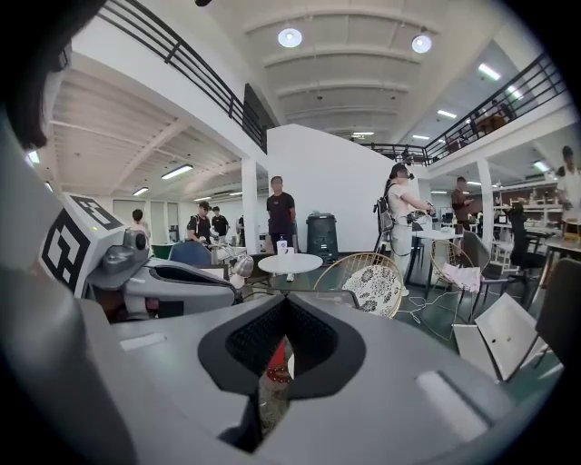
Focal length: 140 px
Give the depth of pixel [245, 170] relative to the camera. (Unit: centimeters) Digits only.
277.2
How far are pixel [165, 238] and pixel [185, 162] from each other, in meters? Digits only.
3.817
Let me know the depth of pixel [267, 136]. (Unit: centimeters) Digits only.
346.1
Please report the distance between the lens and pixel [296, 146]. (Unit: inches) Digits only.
127.3
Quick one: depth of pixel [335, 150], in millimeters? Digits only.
2990
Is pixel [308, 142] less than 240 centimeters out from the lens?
No.
